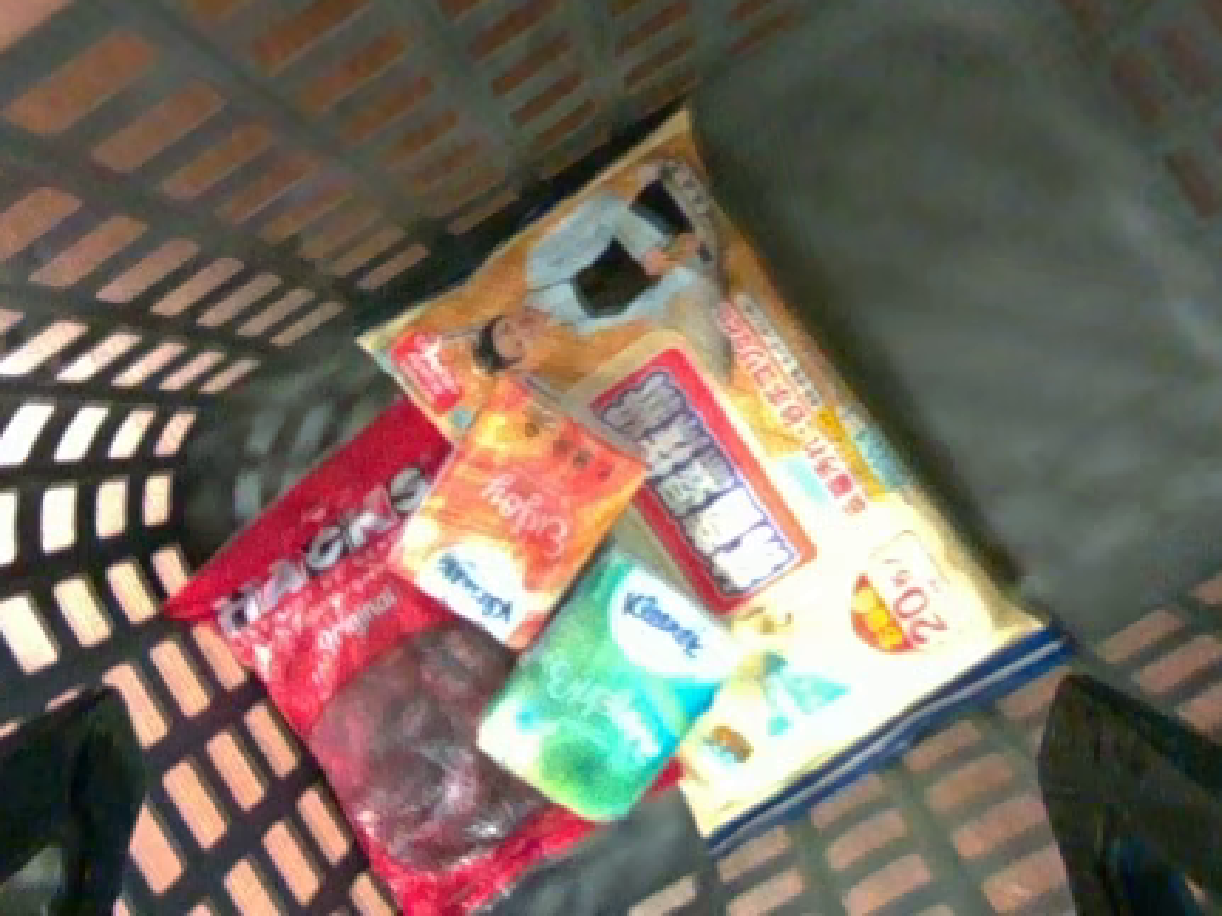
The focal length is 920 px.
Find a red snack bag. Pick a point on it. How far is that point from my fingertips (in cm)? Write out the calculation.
Where the fingertips would meet: pixel (590, 733), depth ≈ 9.5 cm
Red snack bag: pixel (384, 676), depth ≈ 30.3 cm
Forward = object depth − fingertip depth = 30.3 − 9.5 = 20.8 cm
Right of the fingertips ≈ -7.0 cm
Down from the fingertips ≈ 5.5 cm
Distance = √(forward² + right² + down²) = √(20.8² + (-7.0)² + 5.5²) = 22.6 cm
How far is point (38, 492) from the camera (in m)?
0.267
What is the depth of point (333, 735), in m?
0.303
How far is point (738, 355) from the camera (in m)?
0.298
